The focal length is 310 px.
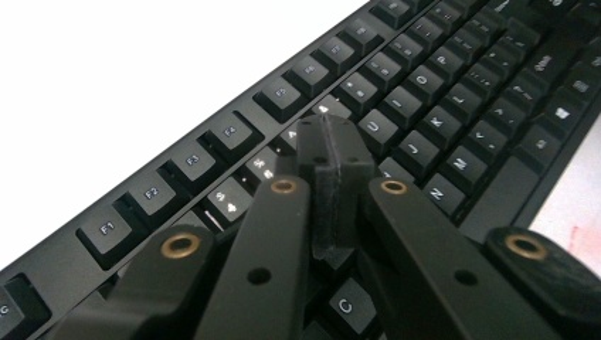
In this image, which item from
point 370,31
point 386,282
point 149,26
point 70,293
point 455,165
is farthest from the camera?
point 149,26

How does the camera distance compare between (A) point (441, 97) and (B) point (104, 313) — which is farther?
(A) point (441, 97)

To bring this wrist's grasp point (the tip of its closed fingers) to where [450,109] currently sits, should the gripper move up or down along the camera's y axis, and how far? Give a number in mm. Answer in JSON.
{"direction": "up", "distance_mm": 23}

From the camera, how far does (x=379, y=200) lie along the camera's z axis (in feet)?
0.240

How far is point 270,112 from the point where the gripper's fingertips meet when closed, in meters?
0.039

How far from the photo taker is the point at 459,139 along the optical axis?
13.9cm

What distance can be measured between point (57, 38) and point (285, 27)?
12.4 cm

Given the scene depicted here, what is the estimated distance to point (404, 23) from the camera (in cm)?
16.3

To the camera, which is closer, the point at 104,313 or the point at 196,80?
the point at 104,313

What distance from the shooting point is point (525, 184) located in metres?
0.129

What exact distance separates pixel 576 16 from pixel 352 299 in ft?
0.686

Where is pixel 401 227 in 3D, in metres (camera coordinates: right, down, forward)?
(0.021, 0.012, 0.065)

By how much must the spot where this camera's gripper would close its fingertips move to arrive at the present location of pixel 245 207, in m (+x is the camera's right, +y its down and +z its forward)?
(-0.025, 0.018, 0.005)

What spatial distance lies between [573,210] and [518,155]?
44mm

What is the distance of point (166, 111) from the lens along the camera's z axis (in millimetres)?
151

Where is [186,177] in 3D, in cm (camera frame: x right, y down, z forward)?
(-4.3, 0.3, 11.6)

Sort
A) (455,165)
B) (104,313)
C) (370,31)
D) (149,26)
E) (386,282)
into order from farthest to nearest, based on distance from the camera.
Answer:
(149,26) > (370,31) > (455,165) > (386,282) > (104,313)

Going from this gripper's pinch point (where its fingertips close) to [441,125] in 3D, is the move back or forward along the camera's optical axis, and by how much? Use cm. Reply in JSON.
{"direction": "forward", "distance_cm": 2.7}

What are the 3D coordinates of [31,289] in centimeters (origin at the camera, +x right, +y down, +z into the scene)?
(-8.8, 3.9, 10.0)

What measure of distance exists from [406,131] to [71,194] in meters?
0.147

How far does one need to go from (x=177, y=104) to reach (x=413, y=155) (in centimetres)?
11.4

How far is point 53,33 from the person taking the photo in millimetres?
166

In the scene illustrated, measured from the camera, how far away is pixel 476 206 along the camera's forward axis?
0.123 metres

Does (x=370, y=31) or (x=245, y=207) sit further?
(x=370, y=31)

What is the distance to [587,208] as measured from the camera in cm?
14.7

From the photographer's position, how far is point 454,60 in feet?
0.496

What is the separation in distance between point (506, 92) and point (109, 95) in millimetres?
195
